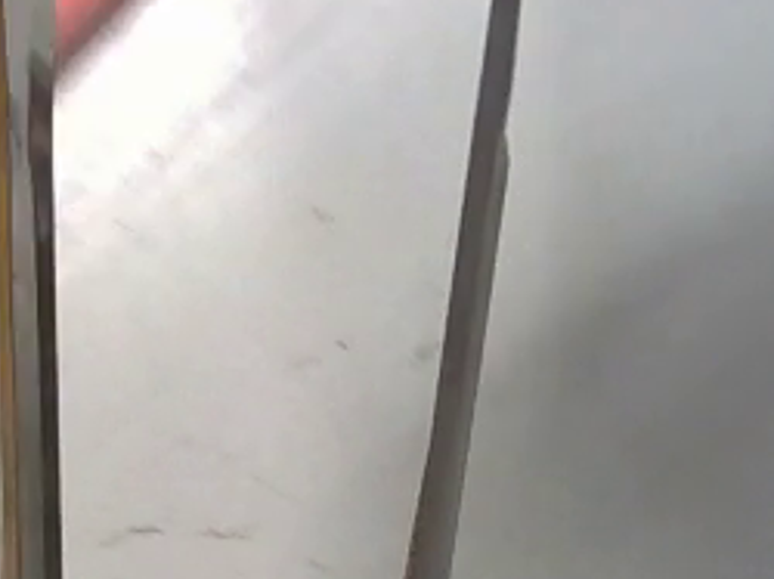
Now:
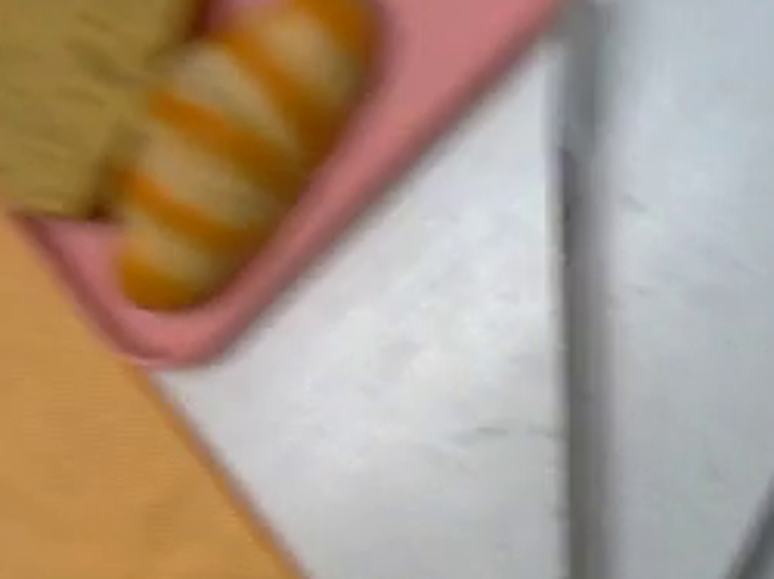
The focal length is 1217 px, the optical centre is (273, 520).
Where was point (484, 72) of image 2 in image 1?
[78, 7]
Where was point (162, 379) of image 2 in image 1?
out of view
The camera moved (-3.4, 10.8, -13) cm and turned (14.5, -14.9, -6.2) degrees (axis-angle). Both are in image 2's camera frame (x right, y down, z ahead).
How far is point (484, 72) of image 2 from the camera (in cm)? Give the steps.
Match in image 1: (78, 7)
Lens distortion: small
With the camera's turn undone = (78, 7) rotated by (-14.5, 14.9, 6.2) degrees = (437, 343)
Parallax in y = 343 - 72 = 271 px
Pixels from centre = 343 - 520 = -177 px
Depth = (focal length * move down - pixels from centre * move ahead) / parallax = (1217 * 10.8 - (-177) * (-13)) / 271 = (13143.6 - 2301) / 271 = 10842.6 / 271 = 40.0 cm
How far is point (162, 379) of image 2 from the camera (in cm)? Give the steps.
Match in image 1: out of view, so can't triangulate
Estimated depth ~ 46.3 cm
